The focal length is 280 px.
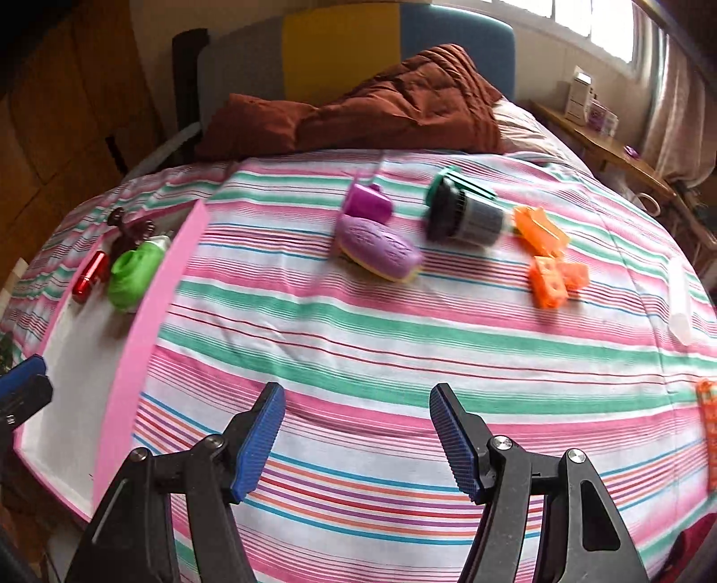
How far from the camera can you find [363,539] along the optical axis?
103 millimetres

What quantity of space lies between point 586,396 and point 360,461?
16.1 centimetres

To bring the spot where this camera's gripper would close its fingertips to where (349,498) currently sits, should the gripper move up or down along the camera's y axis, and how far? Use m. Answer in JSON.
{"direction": "down", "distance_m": 0.057}

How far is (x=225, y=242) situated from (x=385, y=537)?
260 millimetres

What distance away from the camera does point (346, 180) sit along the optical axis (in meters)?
0.287

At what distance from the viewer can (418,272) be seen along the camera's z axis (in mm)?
207

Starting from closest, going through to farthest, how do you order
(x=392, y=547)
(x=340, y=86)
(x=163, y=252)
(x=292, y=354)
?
(x=392, y=547)
(x=292, y=354)
(x=163, y=252)
(x=340, y=86)

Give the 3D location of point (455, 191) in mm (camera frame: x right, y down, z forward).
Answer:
(76, -94, 189)

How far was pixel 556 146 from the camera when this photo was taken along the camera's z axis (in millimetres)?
369

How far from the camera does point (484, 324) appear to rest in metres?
0.178

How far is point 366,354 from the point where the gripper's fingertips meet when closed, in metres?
0.040

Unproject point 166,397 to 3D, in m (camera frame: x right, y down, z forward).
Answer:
(-0.127, 0.056, 0.145)

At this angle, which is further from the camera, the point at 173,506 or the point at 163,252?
the point at 163,252

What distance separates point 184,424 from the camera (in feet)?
0.448

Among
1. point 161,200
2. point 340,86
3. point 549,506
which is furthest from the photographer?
point 340,86

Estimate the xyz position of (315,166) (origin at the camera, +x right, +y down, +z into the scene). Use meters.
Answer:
(-0.053, -0.187, 0.313)

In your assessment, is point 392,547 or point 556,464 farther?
point 392,547

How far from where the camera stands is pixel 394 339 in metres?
0.173

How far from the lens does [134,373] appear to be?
0.138 metres

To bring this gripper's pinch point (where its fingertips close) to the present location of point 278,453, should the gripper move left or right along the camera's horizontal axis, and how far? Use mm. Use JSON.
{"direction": "left", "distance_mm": 43}

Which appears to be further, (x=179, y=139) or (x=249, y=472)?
(x=179, y=139)

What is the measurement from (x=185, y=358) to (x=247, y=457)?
0.125m

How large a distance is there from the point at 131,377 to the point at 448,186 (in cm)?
26.7

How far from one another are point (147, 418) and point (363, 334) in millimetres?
161

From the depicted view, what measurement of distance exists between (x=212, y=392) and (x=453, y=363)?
152 mm

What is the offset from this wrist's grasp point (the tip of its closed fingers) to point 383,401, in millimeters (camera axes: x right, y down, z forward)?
(14, 13, 21)

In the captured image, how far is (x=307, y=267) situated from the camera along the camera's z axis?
212mm
